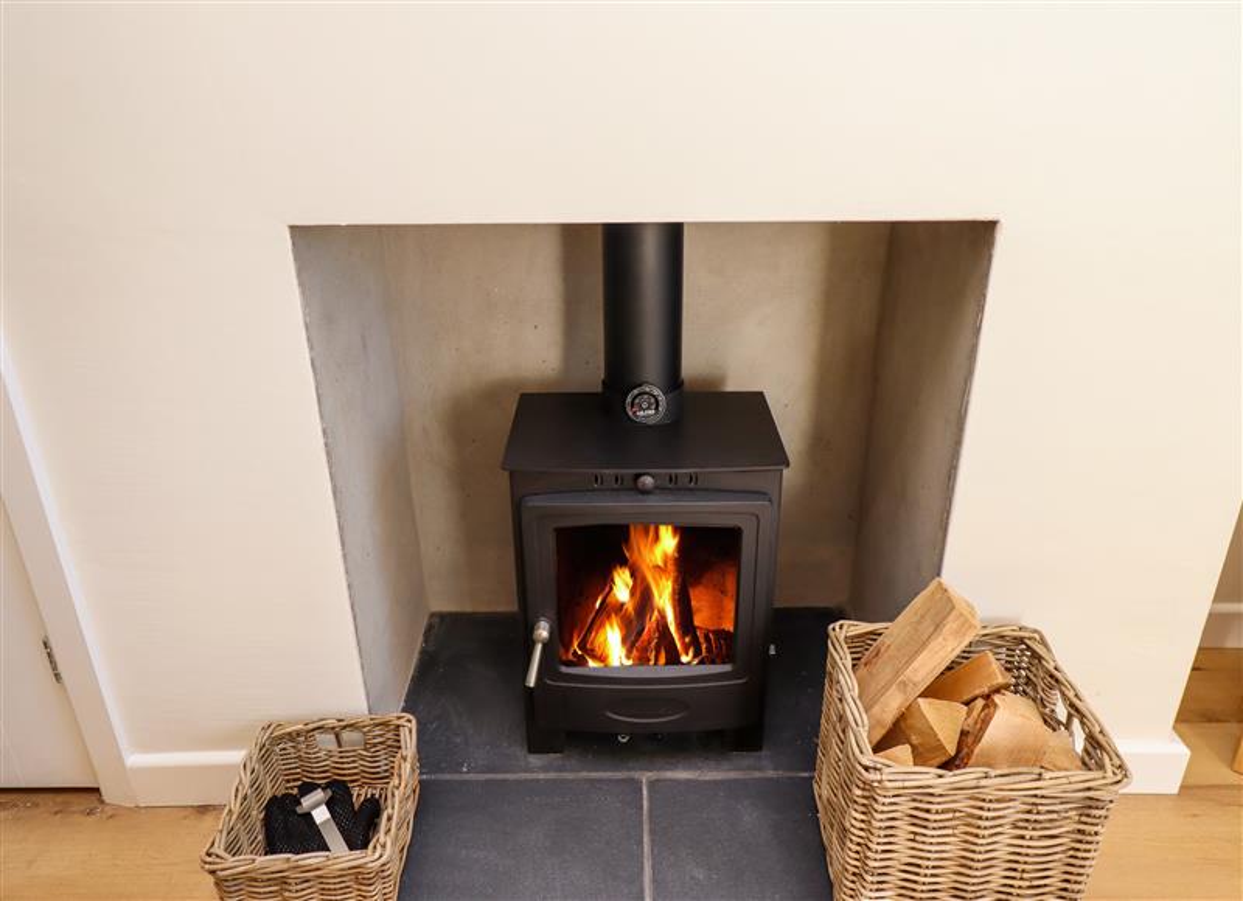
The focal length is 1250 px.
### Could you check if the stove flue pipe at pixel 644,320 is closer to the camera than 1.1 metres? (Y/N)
N

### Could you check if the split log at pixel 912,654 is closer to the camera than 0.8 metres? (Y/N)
N

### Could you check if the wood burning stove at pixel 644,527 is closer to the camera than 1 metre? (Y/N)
N

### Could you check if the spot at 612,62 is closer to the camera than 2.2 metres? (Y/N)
Y

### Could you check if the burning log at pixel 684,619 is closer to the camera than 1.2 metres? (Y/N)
N

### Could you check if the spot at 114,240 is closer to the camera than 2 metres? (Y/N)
Y

